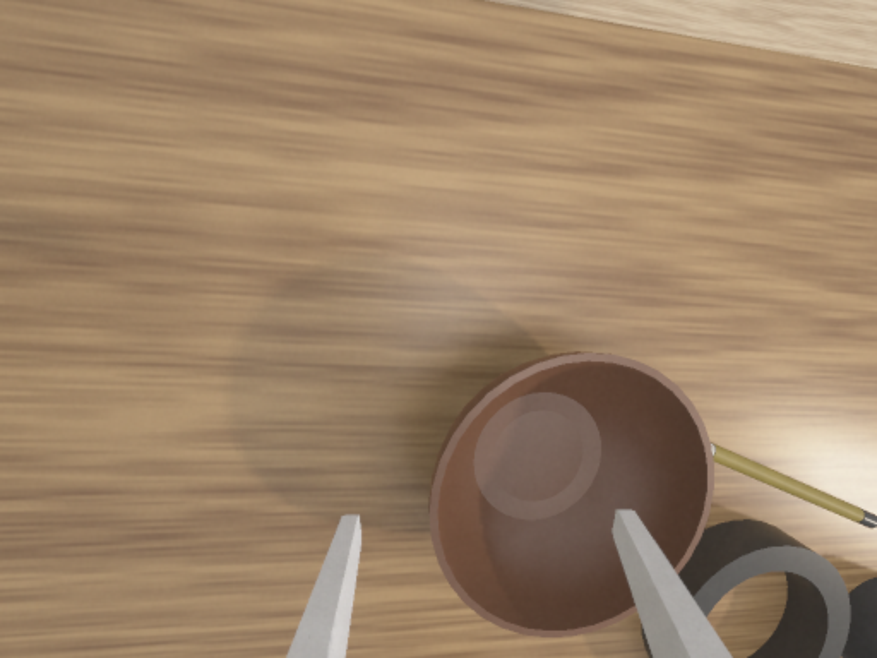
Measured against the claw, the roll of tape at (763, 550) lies right.
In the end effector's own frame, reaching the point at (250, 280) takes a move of 8.9 centimetres to the left, 3.4 centimetres up and 9.1 centimetres forward.
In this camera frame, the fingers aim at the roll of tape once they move down.
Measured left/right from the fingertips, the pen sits 16.9 centimetres to the right.
